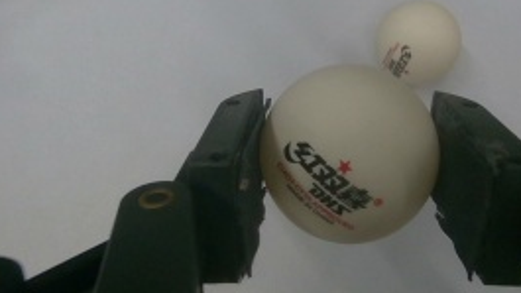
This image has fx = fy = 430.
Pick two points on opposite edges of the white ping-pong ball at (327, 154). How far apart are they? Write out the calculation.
Physical span ≈ 3.2 cm
Edges: (262, 154), (435, 154)
Apparent span = 435 - 262 = 173 px
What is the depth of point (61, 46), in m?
0.225
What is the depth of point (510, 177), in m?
0.062
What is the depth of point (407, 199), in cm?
7.4
